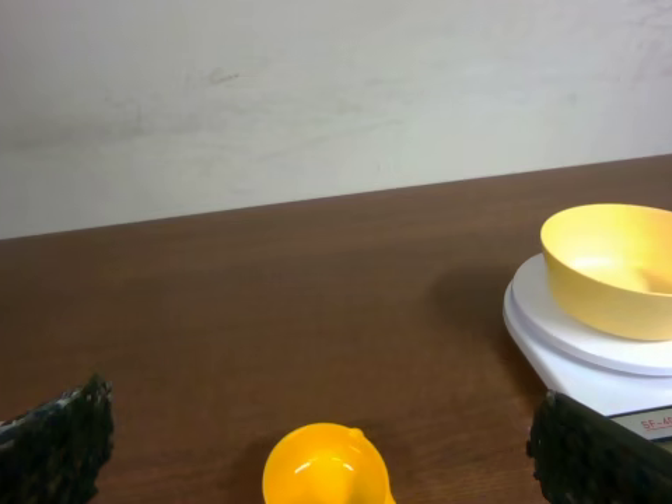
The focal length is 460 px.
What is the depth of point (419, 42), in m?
0.547
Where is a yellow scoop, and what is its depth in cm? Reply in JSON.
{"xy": [324, 469], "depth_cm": 25.1}
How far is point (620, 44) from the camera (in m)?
0.574
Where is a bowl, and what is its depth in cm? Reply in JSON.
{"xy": [647, 268], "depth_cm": 34.3}
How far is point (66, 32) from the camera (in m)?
0.501
